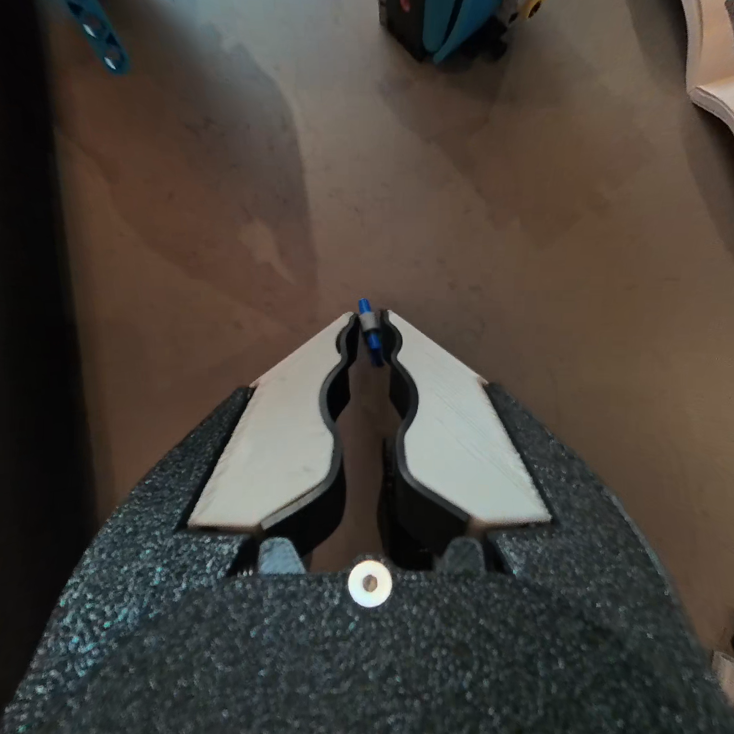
From the lens, the grey collar at (369, 320) is about 14.5 cm away.
The surface at (67, 541) appears at a camera distance of 15.6 cm.
The image puts the table at (503, 248) at a depth of 15.6 cm.
